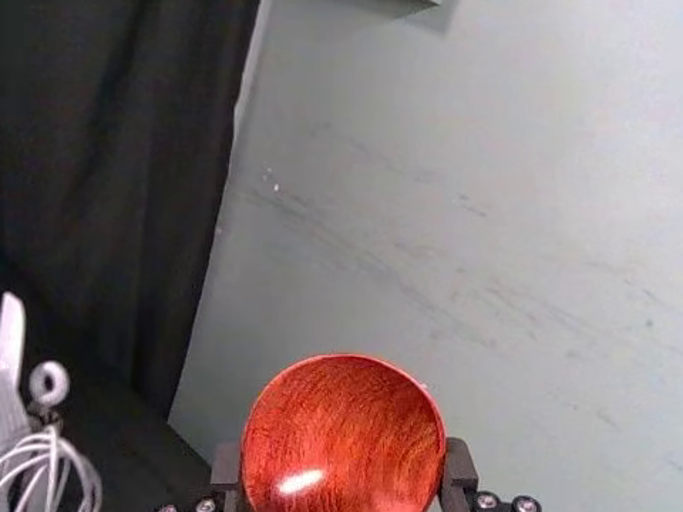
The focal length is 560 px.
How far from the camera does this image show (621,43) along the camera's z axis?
56.3 cm

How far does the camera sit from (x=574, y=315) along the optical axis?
0.623 metres

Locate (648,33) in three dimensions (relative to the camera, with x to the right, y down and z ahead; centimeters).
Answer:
(29.1, -21.2, 55.0)

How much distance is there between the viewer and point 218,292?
36.36 inches

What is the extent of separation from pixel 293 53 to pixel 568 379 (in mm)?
547

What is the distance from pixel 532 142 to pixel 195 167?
1.560 feet

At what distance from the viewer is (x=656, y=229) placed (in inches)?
22.42

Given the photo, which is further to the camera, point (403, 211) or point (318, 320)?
point (318, 320)

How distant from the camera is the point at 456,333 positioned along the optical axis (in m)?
0.701

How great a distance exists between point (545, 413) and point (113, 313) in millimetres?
669

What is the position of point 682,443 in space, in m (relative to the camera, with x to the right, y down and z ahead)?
(0.341, 0.188, 0.582)

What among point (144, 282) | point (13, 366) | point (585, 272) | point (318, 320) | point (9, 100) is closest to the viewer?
point (13, 366)

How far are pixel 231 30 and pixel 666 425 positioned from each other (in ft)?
2.329

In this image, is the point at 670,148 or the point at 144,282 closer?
the point at 670,148

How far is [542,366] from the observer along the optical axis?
648 mm

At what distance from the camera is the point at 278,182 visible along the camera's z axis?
2.710 ft

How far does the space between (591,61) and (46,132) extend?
2.172 ft

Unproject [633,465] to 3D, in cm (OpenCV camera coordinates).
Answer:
(30.7, 22.2, 60.9)

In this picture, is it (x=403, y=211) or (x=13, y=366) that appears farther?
(x=403, y=211)

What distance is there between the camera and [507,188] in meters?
0.644

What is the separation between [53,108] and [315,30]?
0.364 metres

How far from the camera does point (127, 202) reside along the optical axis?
2.742 ft

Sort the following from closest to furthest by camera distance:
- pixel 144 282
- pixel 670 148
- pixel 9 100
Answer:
pixel 670 148 < pixel 9 100 < pixel 144 282
